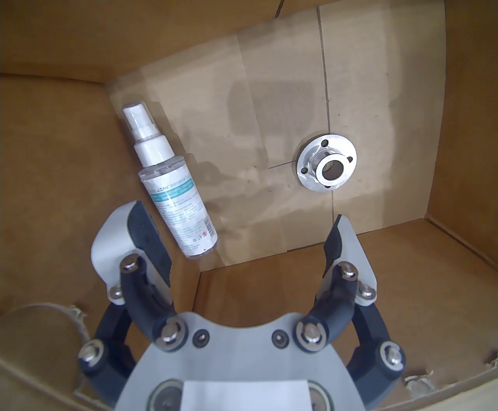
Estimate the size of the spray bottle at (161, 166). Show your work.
Actual size: about 13.7 cm
Edges: (127, 105), (208, 251)
Size in pixels = sqrt((208 - 127)^2 + (251 - 105)^2) = 167 px
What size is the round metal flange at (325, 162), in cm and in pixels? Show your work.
Actual size: about 5.7 cm
Edges: (303, 185), (348, 140)
Size in pixels = sqrt((348 - 303)^2 + (185 - 140)^2) = 64 px
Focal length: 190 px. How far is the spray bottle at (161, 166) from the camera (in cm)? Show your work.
Distance from the camera = focal length * actual size / size in pixels = 190 * 13.7 / 167 = 15.6 cm
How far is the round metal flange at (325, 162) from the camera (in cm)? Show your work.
Distance from the camera = focal length * actual size / size in pixels = 190 * 5.7 / 64 = 16.9 cm
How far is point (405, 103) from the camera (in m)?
0.157
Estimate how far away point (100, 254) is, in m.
0.085
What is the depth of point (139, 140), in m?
0.140
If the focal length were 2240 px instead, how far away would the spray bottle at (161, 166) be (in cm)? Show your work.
Distance from the camera = focal length * actual size / size in pixels = 2240 * 13.7 / 167 = 183.8 cm
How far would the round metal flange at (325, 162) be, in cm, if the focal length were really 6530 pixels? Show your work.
Distance from the camera = focal length * actual size / size in pixels = 6530 * 5.7 / 64 = 581.6 cm
